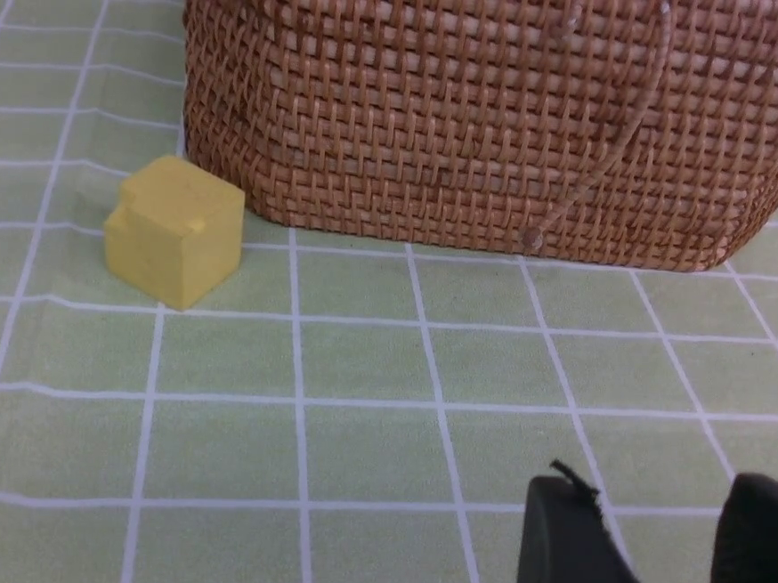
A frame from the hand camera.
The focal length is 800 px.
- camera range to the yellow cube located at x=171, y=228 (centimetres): 26.3
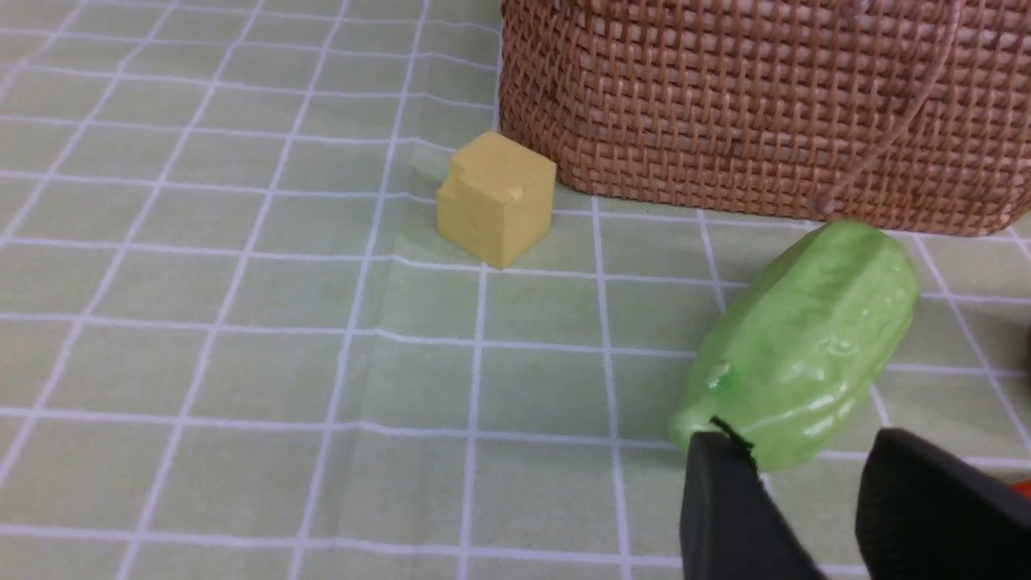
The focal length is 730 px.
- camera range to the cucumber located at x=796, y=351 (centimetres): 21.8
